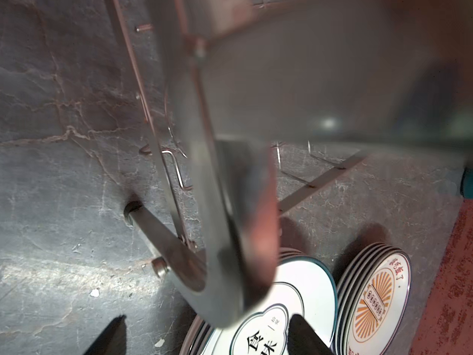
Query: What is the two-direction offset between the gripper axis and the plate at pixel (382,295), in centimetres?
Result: right: 27.7 and down: 23.5
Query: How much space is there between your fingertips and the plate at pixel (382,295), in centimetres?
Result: 42.3
